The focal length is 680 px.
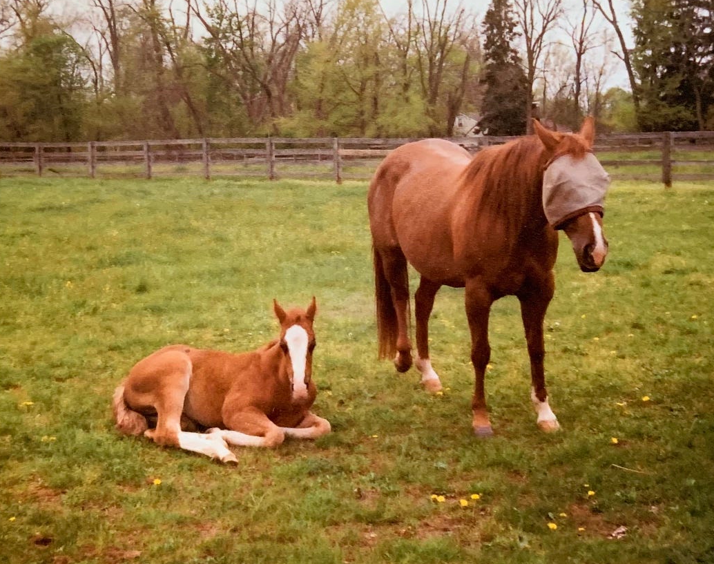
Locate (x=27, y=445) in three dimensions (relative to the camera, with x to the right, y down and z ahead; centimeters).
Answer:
(-204, 101, 421)

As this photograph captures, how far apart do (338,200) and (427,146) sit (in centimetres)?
782

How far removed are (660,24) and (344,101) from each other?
15.9 meters

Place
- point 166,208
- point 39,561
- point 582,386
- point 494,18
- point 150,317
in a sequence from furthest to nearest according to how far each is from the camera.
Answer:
point 494,18 > point 166,208 > point 150,317 > point 582,386 > point 39,561

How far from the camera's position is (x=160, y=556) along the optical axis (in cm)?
307

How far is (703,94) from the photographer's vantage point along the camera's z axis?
12.4 metres

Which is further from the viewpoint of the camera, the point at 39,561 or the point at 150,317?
the point at 150,317

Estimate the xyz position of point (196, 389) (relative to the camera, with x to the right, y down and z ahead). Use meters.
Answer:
(-1.06, 0.70, 4.50)

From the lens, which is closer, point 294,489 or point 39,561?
point 39,561

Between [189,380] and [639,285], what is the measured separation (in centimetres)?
556

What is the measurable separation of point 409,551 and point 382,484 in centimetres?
70

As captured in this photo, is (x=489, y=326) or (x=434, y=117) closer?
(x=489, y=326)

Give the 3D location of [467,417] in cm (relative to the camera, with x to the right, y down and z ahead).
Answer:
(76, 93, 479)

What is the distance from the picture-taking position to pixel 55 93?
76.0ft

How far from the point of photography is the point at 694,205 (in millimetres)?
11962

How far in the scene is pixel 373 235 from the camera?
5829 mm

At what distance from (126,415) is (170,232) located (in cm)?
650

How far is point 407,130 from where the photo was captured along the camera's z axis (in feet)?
78.3

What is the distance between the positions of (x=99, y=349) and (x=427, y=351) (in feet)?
9.52

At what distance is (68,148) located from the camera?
901 inches

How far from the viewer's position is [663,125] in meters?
14.6

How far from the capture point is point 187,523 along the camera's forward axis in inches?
133

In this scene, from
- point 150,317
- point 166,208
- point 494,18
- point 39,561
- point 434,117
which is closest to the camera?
point 39,561
